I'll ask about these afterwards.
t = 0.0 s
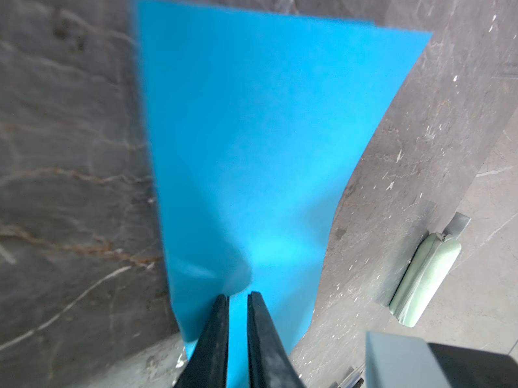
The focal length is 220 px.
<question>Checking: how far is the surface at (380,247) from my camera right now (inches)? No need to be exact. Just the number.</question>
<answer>9</answer>
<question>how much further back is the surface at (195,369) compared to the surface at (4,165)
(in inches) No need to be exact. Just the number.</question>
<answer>1</answer>
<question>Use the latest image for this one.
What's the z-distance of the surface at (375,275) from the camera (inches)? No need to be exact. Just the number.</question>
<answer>11</answer>
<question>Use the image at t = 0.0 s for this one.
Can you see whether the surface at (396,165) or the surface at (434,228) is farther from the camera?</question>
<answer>surface at (434,228)</answer>
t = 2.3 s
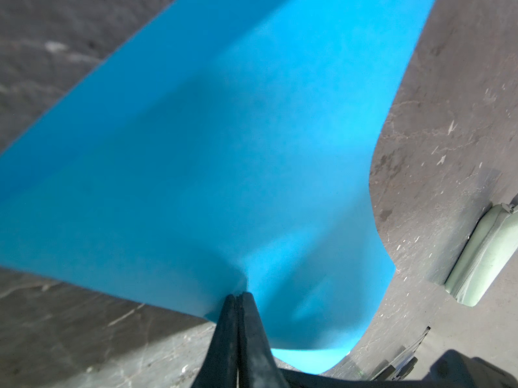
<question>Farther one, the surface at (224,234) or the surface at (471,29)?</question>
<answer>surface at (471,29)</answer>
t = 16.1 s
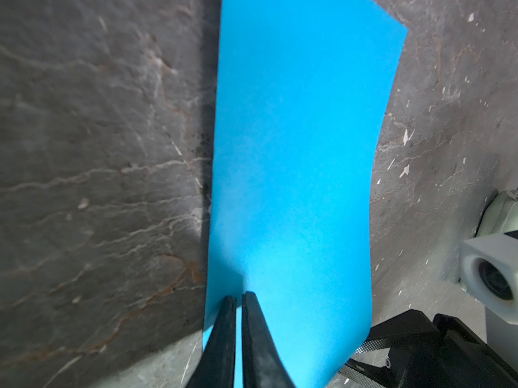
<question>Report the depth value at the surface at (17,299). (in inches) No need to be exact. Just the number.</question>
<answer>2</answer>
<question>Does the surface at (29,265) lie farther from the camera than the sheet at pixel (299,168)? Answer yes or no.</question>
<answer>no</answer>
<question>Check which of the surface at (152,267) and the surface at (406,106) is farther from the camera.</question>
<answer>surface at (406,106)</answer>
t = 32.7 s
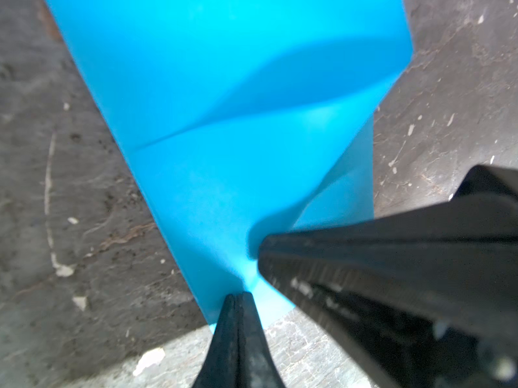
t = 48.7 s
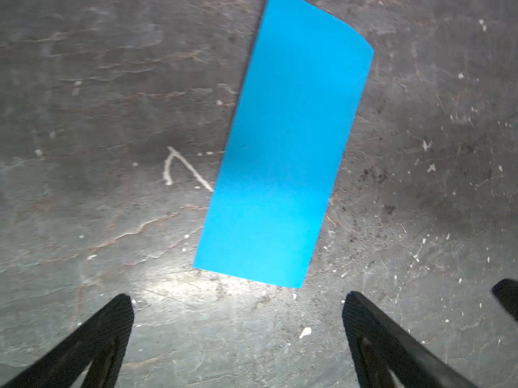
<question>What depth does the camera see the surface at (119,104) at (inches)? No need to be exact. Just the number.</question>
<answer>5</answer>
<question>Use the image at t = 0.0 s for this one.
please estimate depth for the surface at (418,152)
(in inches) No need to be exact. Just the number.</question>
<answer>8</answer>
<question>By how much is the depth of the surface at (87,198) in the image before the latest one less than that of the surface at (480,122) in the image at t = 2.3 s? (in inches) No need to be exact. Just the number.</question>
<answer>5</answer>
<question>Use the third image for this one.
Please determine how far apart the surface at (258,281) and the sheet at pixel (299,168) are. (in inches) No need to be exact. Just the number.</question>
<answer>2</answer>
